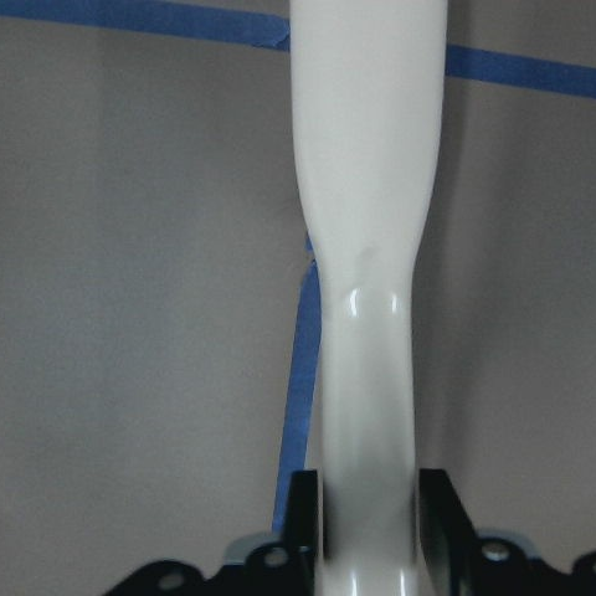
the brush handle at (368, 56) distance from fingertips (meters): 0.121
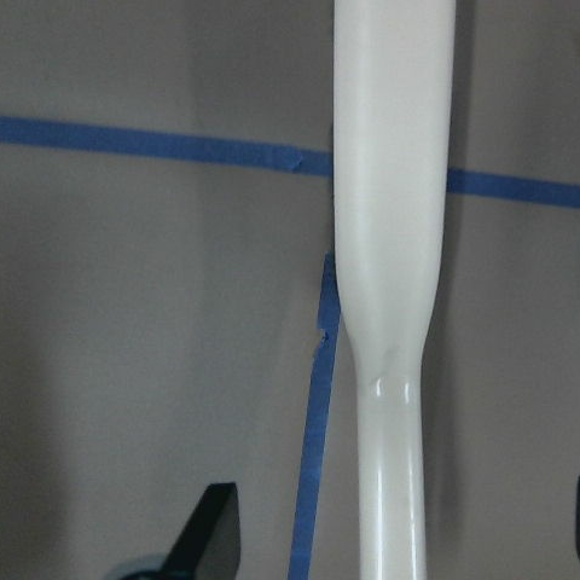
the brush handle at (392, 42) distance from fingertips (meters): 0.147
